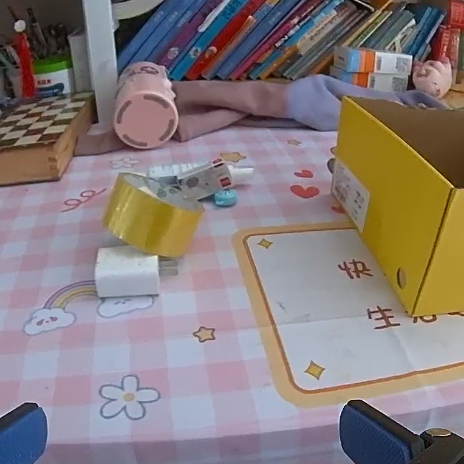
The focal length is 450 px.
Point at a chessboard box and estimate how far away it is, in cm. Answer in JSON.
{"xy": [27, 138], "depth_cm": 53.3}
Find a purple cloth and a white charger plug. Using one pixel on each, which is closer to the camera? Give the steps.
Purple cloth: pixel (253, 99), depth ≈ 63.3 cm
White charger plug: pixel (127, 272), depth ≈ 34.9 cm
Comparison: 34.9 < 63.3
Closer to the camera: white charger plug
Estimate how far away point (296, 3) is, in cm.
66.2
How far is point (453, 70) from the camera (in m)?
0.718
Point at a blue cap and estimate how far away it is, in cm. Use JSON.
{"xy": [225, 197], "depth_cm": 46.2}
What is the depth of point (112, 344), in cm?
32.2
